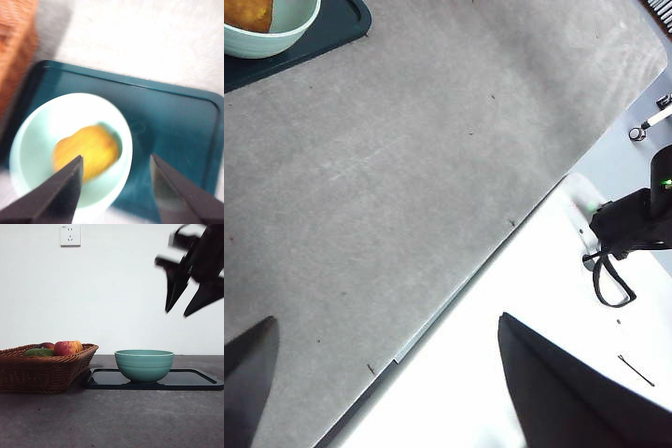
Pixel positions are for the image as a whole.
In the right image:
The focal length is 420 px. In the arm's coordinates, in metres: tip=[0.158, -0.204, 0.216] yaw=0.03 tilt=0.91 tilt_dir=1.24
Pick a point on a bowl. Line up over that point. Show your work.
Bowl: pixel (247, 36)
Where the gripper would land: (268, 393)
Gap right in the picture ≈ -0.057 m
Gap up in the picture ≈ 0.232 m
Picture right, in the arm's axes = (cos(yaw), sin(yaw)) = (cos(0.03), sin(0.03)) = (1.000, 0.030)
Picture up, in the arm's axes = (-sin(yaw), cos(yaw)) = (-0.030, 1.000)
Move = gap right × picture right + gap up × picture up = -0.057 × (1.000, 0.030) + 0.232 × (-0.030, 1.000) = (-0.064, 0.230) m
Target = tip + move = (0.158, -0.204) + (-0.064, 0.230) = (0.094, 0.026) m
Distance to move = √((-0.064)² + 0.230²) = 0.239 m
Lined up before the move (within 0.02 m)? 0.239 ≥ 0.02, so no
